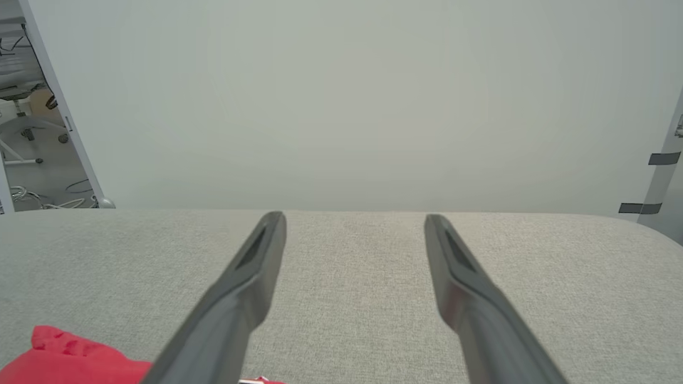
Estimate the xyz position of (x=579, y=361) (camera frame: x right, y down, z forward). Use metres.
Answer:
(0.179, 0.128, 0.257)

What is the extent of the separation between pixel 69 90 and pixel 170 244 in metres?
0.601

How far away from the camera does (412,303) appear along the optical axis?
1.041 ft

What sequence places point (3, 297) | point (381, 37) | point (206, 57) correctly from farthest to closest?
point (206, 57)
point (381, 37)
point (3, 297)

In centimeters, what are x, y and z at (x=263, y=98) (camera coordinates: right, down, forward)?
(-15.2, -18.0, 67.4)

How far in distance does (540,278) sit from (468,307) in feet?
1.057

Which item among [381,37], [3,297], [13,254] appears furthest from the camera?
[381,37]

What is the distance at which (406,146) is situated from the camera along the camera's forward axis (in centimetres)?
65.0

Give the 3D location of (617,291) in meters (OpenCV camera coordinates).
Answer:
(0.263, 0.095, 0.325)

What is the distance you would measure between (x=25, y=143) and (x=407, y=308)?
3.010 metres

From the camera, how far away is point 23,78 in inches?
70.02

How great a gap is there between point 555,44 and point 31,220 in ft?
2.833

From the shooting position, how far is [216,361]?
0.065 m

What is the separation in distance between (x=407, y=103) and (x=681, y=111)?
0.428 metres

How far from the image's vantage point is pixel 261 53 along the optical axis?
63.6cm

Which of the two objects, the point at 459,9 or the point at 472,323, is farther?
the point at 459,9

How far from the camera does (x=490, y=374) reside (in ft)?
0.210

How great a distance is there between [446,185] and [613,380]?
448mm

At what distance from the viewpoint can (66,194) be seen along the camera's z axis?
5.381 ft

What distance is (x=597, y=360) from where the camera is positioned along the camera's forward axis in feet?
0.846

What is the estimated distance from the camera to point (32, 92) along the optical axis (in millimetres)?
2009

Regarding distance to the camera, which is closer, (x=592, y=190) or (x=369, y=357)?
(x=369, y=357)

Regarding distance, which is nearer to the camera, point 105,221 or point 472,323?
point 472,323
